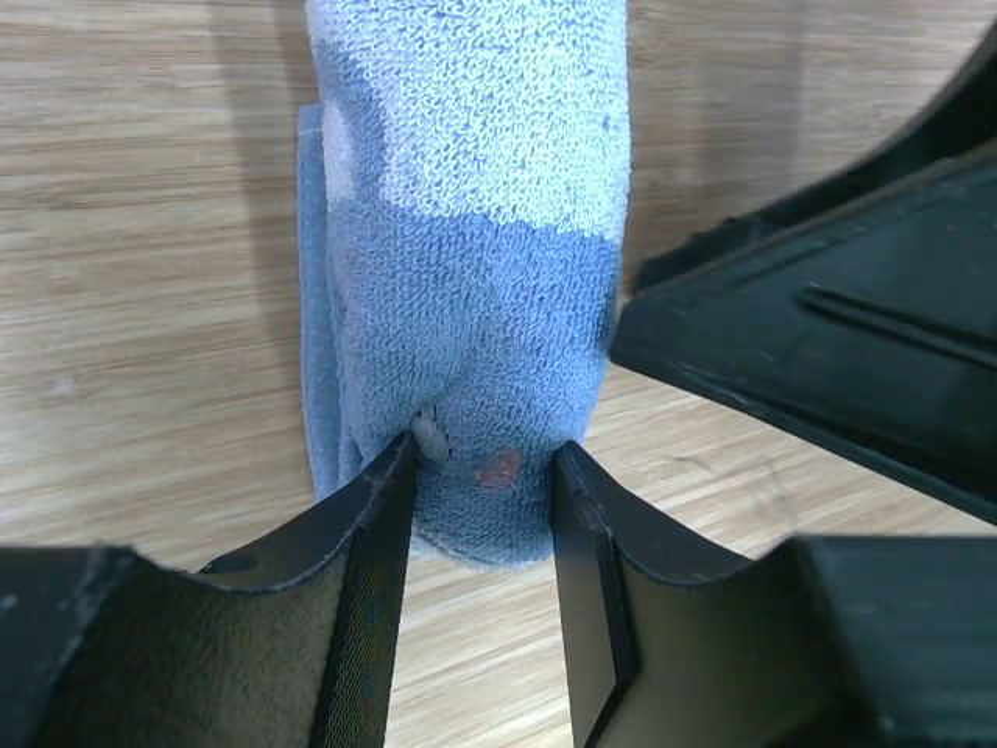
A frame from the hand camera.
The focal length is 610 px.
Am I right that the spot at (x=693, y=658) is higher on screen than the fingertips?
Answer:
no
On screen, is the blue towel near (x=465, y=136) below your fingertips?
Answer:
no
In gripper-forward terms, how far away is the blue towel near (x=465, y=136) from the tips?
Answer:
2.5 centimeters
